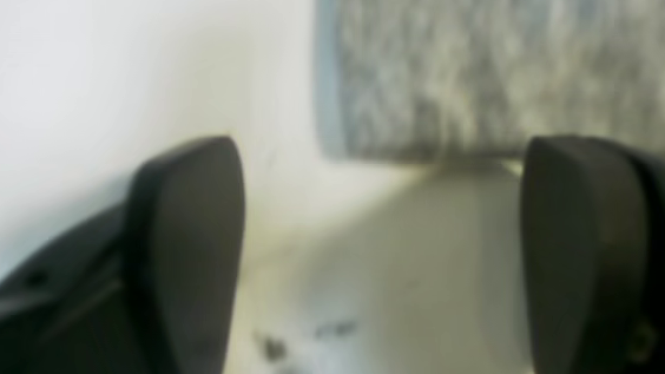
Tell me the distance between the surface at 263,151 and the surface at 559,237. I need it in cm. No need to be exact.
About 6 centimetres, straight-line.
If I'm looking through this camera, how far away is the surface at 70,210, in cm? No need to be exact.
12 centimetres, roughly.
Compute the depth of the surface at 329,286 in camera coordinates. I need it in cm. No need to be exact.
Somewhere near 12 centimetres.
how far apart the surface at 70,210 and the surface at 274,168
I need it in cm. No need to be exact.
Roughly 4 centimetres.
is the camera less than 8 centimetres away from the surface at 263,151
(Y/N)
N
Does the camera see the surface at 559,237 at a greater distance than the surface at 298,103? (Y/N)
N
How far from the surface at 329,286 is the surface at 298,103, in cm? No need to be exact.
Around 3 centimetres, point to point.
